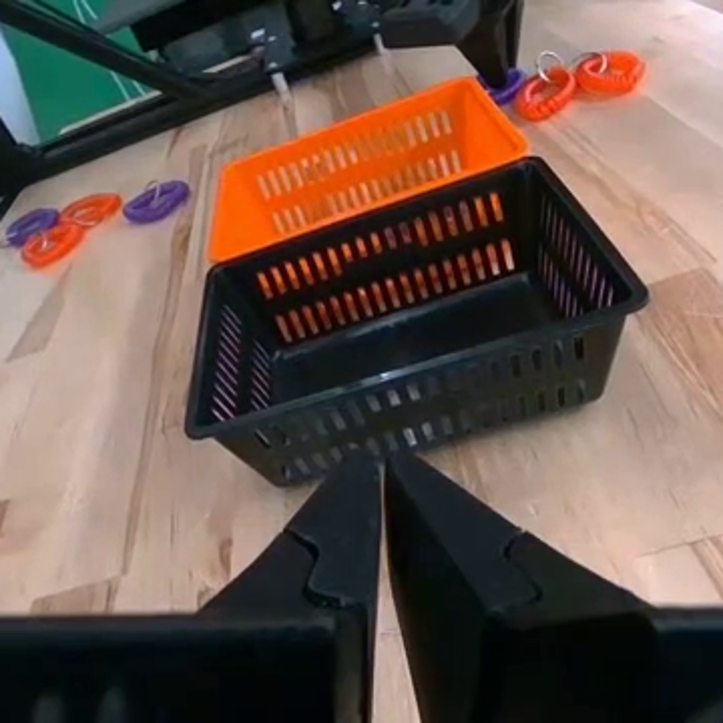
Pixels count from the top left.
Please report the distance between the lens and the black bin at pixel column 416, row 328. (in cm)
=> 30.3
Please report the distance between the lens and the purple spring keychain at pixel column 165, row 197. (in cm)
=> 53.1
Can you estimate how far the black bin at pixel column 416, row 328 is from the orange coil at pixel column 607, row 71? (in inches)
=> 10.4
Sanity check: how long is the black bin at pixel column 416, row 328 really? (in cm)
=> 15.4
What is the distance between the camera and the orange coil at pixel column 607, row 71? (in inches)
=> 17.0
